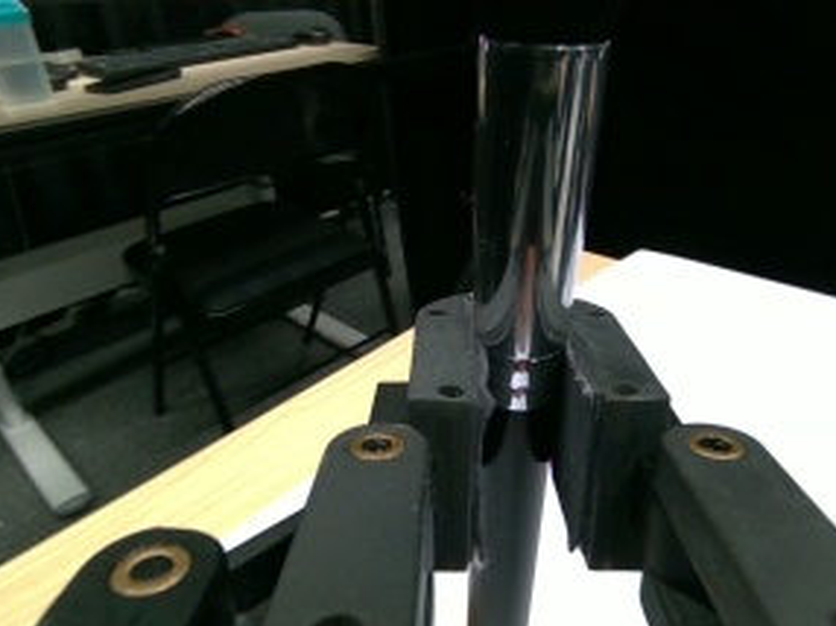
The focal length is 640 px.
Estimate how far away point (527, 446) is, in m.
0.099
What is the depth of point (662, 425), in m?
0.081
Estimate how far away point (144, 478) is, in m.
1.316
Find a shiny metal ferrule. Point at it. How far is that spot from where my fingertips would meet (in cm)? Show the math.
Where the fingertips would meet: at (524, 362), depth ≈ 11.2 cm
Shiny metal ferrule: at (539, 80), depth ≈ 7.2 cm
Forward = object depth − fingertip depth = 7.2 − 11.2 = -4.0 cm
Right of the fingertips ≈ -0.2 cm
Down from the fingertips ≈ -3.3 cm
Distance = √(forward² + right² + down²) = √((-4.0)² + (-0.2)² + (-3.3)²) = 5.2 cm
